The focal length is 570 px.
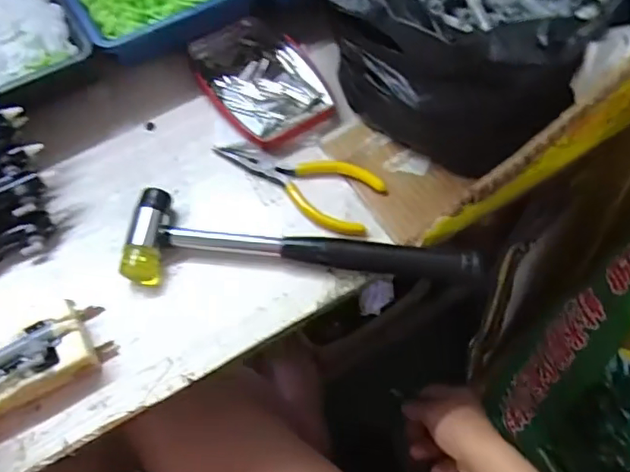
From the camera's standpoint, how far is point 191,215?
1.347ft

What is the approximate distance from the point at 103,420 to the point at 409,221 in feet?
0.767

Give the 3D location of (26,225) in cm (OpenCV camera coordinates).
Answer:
(-19.1, -0.7, 37.7)

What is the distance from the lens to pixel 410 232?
1.291 feet

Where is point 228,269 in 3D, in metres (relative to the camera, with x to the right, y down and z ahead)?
(-0.058, 0.023, 0.387)

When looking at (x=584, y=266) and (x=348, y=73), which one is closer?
(x=348, y=73)

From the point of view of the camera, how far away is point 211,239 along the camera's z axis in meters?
0.381

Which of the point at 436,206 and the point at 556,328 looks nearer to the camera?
the point at 436,206

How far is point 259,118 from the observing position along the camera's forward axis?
17.43 inches

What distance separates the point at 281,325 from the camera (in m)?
0.364

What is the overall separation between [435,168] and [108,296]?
0.245 meters

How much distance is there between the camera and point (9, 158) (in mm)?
384

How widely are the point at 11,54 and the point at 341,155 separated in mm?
245

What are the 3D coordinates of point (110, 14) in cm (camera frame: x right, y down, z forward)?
(-15.2, -16.5, 42.4)

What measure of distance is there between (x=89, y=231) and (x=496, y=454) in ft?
1.100

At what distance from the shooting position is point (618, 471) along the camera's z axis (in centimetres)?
58.8

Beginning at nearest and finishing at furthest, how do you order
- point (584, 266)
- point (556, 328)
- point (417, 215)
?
point (417, 215)
point (556, 328)
point (584, 266)

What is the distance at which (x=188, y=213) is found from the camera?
0.411 metres

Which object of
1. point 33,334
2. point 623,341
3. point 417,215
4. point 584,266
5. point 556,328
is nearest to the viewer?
point 33,334

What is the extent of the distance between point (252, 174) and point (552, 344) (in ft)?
1.313

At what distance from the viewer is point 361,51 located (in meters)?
0.408

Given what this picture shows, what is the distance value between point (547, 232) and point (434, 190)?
253 millimetres

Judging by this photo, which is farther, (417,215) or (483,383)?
(483,383)
